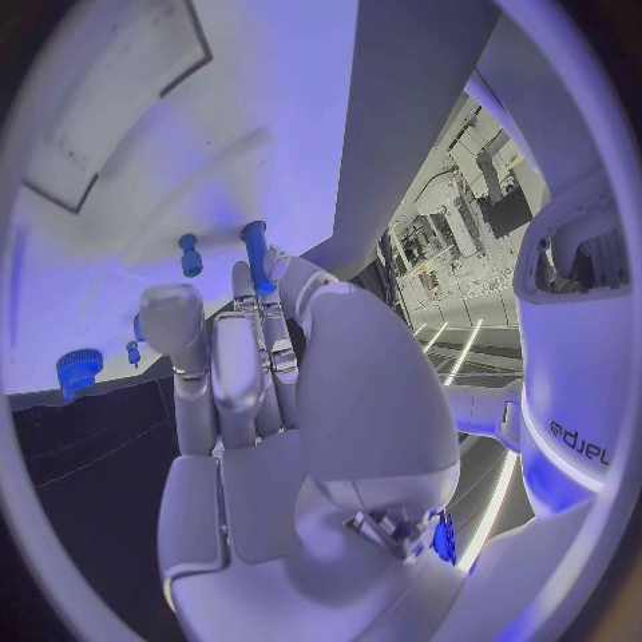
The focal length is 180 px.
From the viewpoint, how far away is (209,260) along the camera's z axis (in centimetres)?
13.2

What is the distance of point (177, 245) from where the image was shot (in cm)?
9.6

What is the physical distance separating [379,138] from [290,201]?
8.7cm

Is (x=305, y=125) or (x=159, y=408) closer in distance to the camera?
(x=305, y=125)

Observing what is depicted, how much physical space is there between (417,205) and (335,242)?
8.856 ft

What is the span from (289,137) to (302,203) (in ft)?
0.208

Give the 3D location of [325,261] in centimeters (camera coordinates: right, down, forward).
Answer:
(1.9, -8.6, 32.3)

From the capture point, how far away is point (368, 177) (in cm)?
16.1

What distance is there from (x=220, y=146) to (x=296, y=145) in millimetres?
47

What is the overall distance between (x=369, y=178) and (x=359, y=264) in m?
0.354

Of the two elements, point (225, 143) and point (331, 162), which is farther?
point (331, 162)

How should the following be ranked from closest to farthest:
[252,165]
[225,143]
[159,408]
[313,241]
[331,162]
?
[225,143] → [252,165] → [331,162] → [313,241] → [159,408]

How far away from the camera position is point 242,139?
0.230 ft

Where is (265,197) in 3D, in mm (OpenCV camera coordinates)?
(-35, -70, 116)

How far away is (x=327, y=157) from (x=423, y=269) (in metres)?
3.571

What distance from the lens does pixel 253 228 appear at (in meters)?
0.123

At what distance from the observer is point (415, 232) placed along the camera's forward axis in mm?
3206

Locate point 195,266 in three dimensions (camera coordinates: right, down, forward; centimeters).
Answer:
(-7.2, -2.6, 9.4)

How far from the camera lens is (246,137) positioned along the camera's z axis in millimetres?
70

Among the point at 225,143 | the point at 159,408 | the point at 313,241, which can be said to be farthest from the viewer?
the point at 159,408

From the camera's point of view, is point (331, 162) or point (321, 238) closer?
point (331, 162)

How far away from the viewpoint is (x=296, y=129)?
81mm

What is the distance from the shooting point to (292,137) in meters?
0.085
